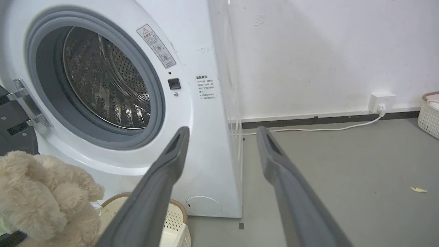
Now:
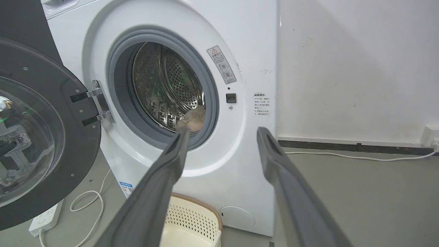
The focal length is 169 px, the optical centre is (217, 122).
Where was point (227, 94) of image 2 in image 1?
[169, 80]
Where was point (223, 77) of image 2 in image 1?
[161, 60]
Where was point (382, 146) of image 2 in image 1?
[335, 117]
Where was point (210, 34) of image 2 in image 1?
[136, 11]
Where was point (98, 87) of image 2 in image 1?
[21, 87]
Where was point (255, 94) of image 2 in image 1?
[197, 77]
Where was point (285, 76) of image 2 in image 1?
[241, 58]
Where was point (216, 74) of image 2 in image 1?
[153, 57]
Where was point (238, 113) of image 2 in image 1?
[184, 99]
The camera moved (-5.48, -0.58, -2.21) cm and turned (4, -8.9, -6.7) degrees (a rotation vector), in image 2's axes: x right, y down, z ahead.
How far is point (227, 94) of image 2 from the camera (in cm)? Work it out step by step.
In image 1: (169, 80)
Lens distortion: small
With the camera's turn undone = (169, 80) rotated by (-4, 8.9, 6.7) degrees = (201, 90)
Parallax in x = 201 - 227 = -26 px
Pixels from centre = 201 - 217 = -16 px
Depth = (focal length × move right - pixels from centre × move ahead) / parallax = (169 × (-5.48) - (-16) × (-2.21)) / (-26) = (-926.12 - 35.36) / (-26) = -961.48 / (-26) = 37.0 cm
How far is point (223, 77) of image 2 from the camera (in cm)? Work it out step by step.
In image 1: (161, 60)
Lens distortion: small
With the camera's turn undone = (161, 60) rotated by (-4, 8.9, 6.7) degrees = (196, 71)
Parallax in x = 196 - 223 = -27 px
Pixels from centre = 196 - 217 = -21 px
Depth = (focal length × move right - pixels from centre × move ahead) / parallax = (169 × (-5.48) - (-21) × (-2.21)) / (-27) = (-926.12 - 46.41) / (-27) = -972.53 / (-27) = 36.0 cm
